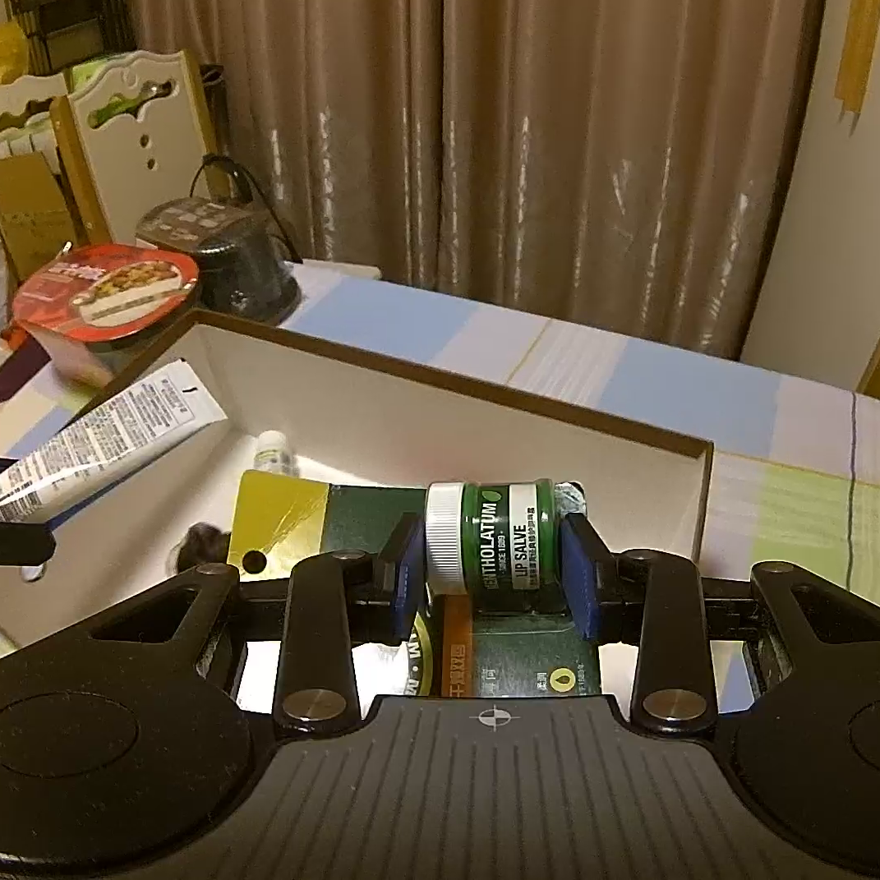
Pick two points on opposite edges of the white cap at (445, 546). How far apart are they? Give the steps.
True size ≈ 2.6 cm
Endpoints: (444, 482), (446, 594)
Apparent size = sqrt((446 - 444)^2 + (594 - 482)^2) = 112 px
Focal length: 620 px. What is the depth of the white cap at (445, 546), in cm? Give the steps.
Depth = focal length * true size / apparent size = 620 * 2.6 / 112 = 14.4 cm
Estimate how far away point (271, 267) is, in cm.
55.0
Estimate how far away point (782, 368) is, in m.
0.960
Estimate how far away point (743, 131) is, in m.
1.141
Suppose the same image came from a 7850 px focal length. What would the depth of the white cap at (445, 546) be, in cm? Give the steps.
Depth = focal length * true size / apparent size = 7850 * 2.6 / 112 = 182.2 cm
